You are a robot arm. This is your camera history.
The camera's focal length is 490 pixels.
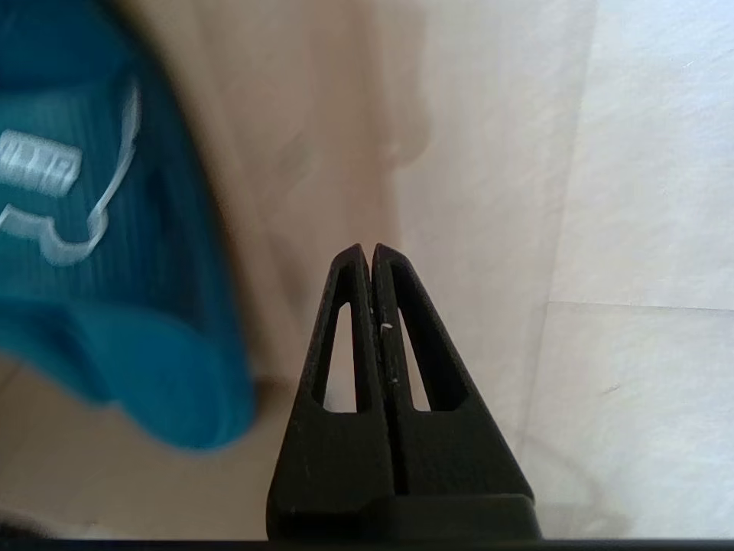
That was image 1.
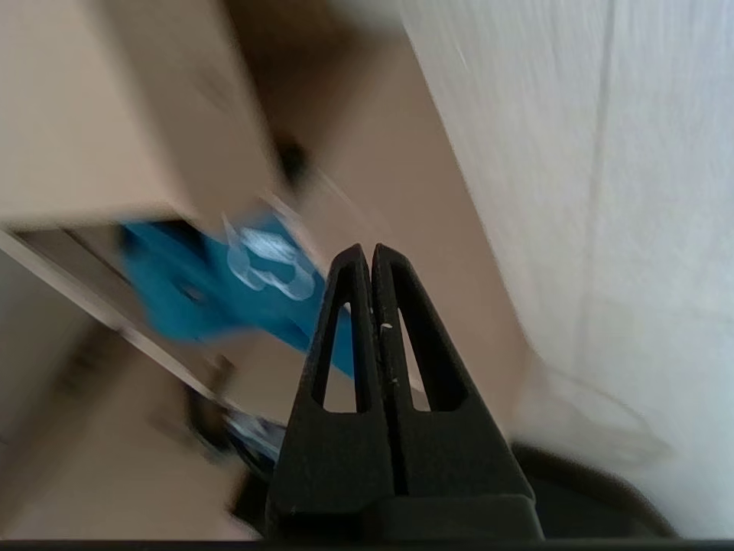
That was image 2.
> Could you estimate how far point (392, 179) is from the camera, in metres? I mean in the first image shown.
0.229 m
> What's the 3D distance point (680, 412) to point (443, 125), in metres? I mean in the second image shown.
0.321 m
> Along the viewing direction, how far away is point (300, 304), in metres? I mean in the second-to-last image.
0.293 m
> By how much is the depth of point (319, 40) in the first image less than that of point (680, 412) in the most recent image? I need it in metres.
0.229 m
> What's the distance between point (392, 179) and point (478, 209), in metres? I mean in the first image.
0.042 m
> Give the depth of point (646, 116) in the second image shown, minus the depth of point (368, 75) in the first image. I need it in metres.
0.038 m
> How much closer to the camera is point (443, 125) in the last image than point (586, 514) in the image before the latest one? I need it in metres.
0.106 m
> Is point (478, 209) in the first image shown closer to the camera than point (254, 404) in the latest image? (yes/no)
yes
